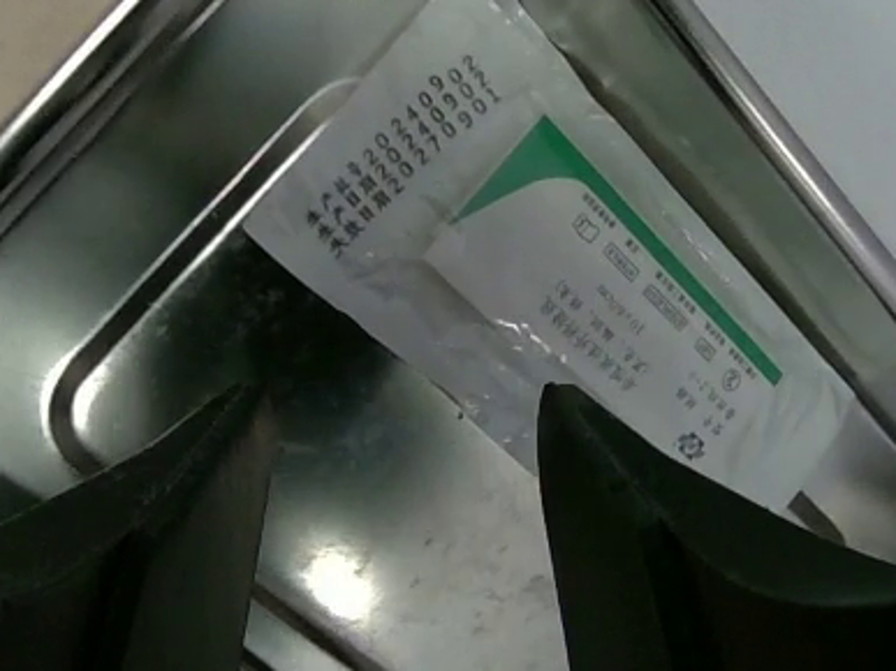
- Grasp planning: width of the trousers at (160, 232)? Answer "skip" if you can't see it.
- skip
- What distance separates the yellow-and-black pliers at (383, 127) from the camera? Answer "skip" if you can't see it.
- skip
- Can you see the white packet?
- yes
